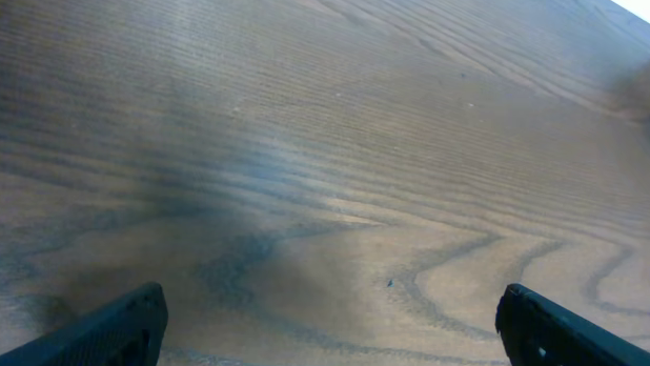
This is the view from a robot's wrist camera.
What's the 3D distance the point at x=135, y=34 to the point at x=561, y=299?
(1) 30.0 inches (2) 14.0 inches (3) 3.1 inches (4) 6.6 inches
2
Which has more distance from the camera: the point at x=561, y=299 or the point at x=273, y=229?
(1) the point at x=273, y=229 (2) the point at x=561, y=299
2
Which one is more in the foreground, the point at x=440, y=183 or the point at x=554, y=92?
(1) the point at x=554, y=92 (2) the point at x=440, y=183
2
I'd like to know the distance between the point at x=273, y=229 and the point at x=440, y=183.
(1) 10.7 inches (2) 41.2 inches (3) 5.4 inches (4) 21.0 inches
3
How distant is the point at x=25, y=23 from the point at x=554, y=92?
(1) 30.8 inches (2) 19.2 inches
2
distance camera the point at x=25, y=23
(1) 13.6 inches (2) 6.8 inches (3) 3.4 inches
2
From where this photo was taken, how far away is the point at x=135, y=34?
(1) 5.1 inches (2) 7.7 inches
2
Guess how far the point at x=304, y=285 is from the lens.
(1) 5.0 inches (2) 3.5 inches (3) 7.2 inches (4) 10.3 inches
3
